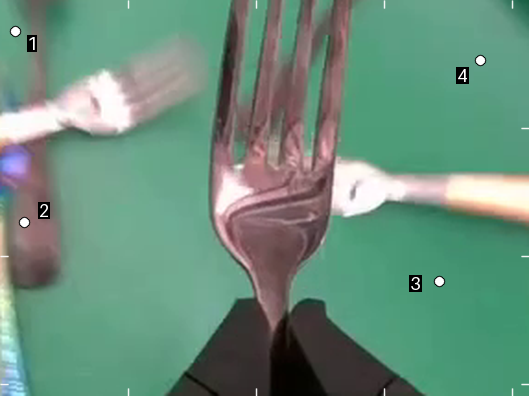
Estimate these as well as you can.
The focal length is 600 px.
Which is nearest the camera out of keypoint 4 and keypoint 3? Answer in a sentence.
Pretty sure it's keypoint 3.
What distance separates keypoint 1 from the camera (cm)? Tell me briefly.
Roughly 28.0 centimetres.
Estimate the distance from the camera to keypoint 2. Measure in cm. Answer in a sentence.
It's about 23.9 centimetres away.
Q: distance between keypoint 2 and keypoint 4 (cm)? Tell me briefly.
Just about 24.1 centimetres.
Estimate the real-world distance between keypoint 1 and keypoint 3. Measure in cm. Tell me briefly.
roughly 22.7 centimetres
